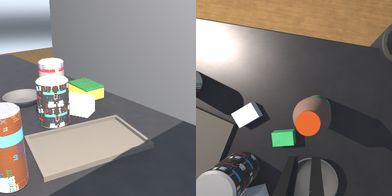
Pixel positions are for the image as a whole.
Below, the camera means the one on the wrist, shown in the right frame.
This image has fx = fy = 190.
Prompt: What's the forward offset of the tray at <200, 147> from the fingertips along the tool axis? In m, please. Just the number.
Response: 0.237

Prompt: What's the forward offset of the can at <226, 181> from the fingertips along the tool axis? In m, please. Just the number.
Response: 0.125

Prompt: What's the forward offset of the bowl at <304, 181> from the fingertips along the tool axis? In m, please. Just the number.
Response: 0.205

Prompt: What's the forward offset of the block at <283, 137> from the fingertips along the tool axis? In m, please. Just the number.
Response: 0.218

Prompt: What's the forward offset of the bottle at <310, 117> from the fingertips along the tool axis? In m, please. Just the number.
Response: 0.085

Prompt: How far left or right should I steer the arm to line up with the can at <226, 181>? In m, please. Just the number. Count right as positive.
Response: -0.146

